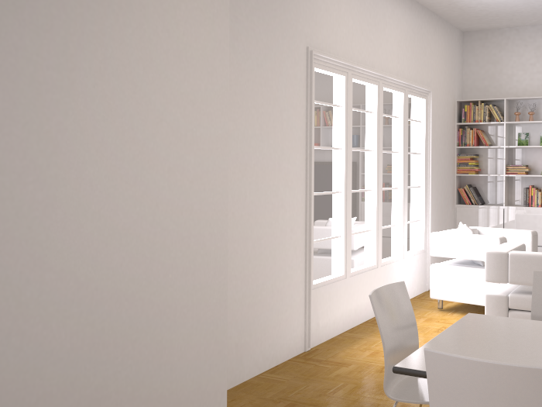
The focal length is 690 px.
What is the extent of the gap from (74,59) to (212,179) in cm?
127

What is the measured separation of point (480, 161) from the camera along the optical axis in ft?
31.8

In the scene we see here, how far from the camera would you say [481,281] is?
704 cm

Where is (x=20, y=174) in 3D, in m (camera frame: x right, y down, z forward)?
(-1.08, -0.12, 2.98)

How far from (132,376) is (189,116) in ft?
4.83

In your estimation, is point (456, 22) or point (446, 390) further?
point (456, 22)

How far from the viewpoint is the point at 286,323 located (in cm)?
548

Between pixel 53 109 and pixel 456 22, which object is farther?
pixel 456 22

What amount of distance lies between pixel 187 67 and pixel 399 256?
176 inches

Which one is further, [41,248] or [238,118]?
[238,118]

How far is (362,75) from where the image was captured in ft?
21.9

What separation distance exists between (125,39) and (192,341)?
5.86ft

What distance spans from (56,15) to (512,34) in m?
7.87

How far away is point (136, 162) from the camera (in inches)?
142

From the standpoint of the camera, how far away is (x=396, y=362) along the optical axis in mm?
3460

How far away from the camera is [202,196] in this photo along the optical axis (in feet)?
13.6

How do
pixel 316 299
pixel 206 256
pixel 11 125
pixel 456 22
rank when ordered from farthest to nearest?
pixel 456 22 > pixel 316 299 > pixel 206 256 > pixel 11 125

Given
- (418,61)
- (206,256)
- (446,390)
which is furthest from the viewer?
(418,61)

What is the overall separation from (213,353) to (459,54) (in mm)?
6878

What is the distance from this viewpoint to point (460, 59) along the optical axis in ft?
31.8

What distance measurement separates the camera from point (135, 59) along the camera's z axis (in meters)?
3.58

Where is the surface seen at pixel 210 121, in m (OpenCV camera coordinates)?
(-0.37, -0.50, 4.18)

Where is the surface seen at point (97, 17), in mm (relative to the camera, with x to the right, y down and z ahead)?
(-851, -910, 3328)
